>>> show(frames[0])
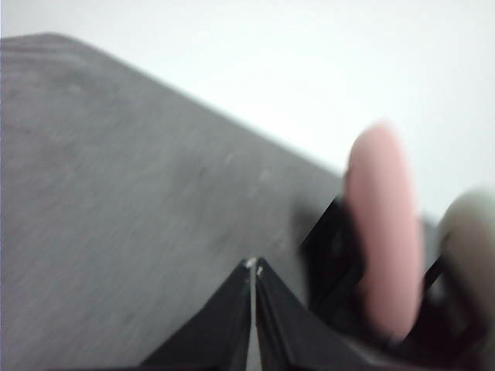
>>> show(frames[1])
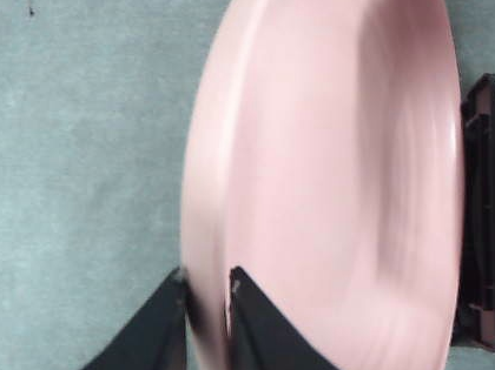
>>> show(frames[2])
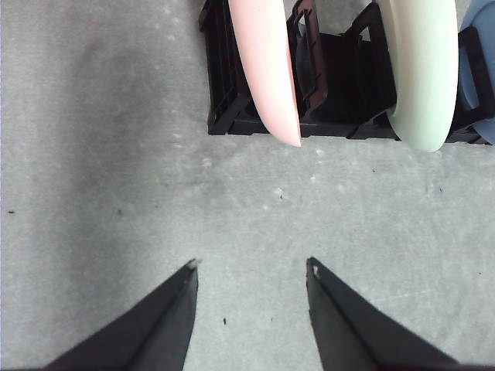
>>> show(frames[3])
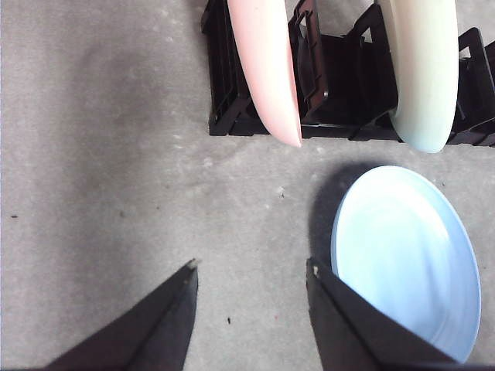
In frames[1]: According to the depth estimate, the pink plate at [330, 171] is eight inches from the camera.
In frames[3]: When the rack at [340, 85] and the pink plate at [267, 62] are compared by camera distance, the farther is the rack.
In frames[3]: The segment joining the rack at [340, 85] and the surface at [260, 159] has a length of five inches.
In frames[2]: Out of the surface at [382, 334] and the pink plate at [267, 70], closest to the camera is the surface at [382, 334].
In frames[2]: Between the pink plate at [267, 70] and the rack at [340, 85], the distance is seven inches.
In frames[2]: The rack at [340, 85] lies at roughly fifteen inches from the camera.
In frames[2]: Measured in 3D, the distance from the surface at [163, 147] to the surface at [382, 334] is ten inches.
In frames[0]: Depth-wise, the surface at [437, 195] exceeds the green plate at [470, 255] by seventeen inches.
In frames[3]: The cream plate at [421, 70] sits ten inches from the camera.
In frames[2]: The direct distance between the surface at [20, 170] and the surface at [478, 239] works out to nineteen inches.
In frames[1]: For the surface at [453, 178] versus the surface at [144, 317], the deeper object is the surface at [453, 178].
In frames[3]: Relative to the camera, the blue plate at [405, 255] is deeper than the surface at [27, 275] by five inches.
